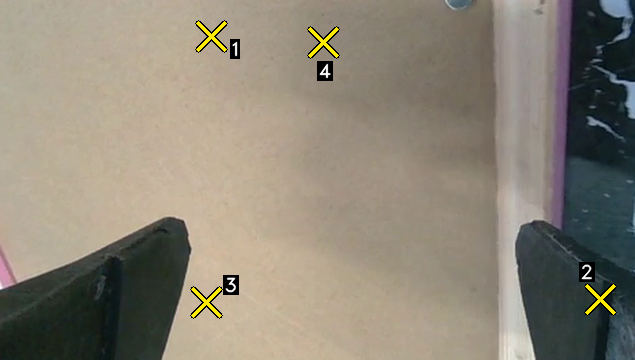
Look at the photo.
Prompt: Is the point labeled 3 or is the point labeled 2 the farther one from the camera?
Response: the point labeled 3

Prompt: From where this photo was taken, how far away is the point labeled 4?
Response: 19.1 centimeters

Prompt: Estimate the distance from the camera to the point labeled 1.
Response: 21.5 centimeters

